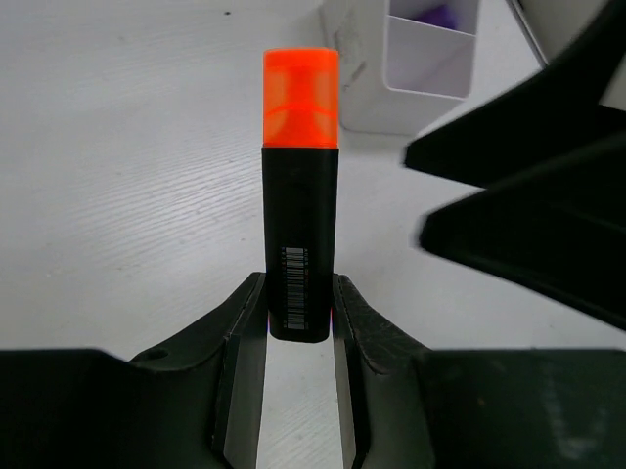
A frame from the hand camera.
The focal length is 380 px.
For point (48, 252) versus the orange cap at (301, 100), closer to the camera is the orange cap at (301, 100).
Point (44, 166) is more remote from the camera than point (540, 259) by 14.4 centimeters.
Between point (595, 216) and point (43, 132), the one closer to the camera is point (595, 216).
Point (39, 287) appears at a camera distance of 23.3 centimeters.
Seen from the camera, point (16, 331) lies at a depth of 22.3 centimeters.
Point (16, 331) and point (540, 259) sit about 27.1 centimeters from each other.
